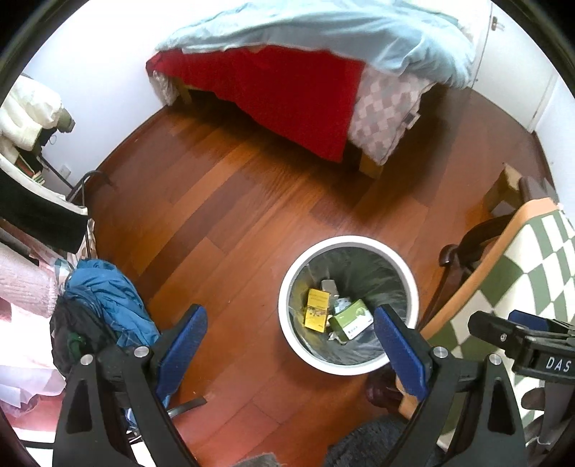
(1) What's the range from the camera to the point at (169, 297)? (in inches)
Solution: 26.2 inches
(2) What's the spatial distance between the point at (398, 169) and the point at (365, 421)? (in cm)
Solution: 91.4 centimeters
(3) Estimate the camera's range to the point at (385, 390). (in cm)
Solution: 43.3 centimeters
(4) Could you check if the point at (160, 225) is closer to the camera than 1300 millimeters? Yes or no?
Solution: yes
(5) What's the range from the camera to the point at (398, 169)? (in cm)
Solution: 79.5 centimeters
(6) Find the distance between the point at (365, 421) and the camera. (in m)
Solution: 0.455 meters
